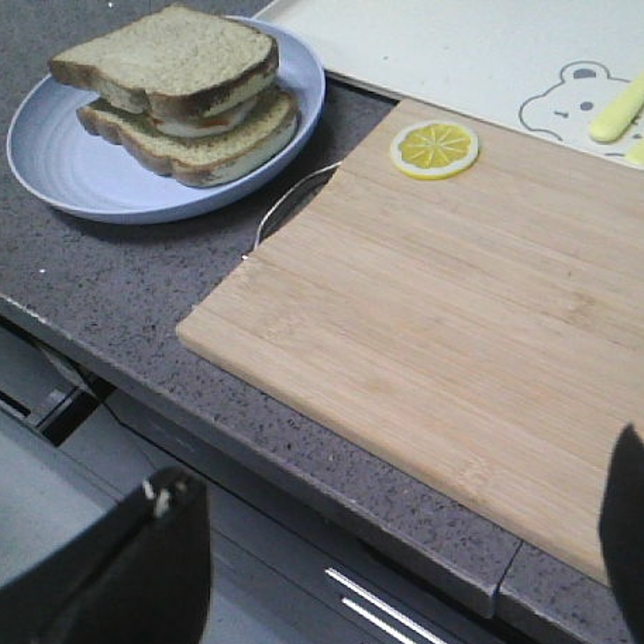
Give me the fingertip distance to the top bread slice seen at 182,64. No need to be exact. 0.43 m.
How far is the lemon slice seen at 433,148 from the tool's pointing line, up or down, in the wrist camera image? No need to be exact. Up 0.02 m.
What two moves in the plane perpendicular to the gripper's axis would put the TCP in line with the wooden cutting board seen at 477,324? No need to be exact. Right 0.04 m, then down 0.06 m.
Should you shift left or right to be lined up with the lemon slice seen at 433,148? Right.
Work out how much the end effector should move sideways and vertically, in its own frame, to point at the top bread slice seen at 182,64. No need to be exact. Left 0.14 m, then up 0.07 m.
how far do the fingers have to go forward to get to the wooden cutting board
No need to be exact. 0.25 m.
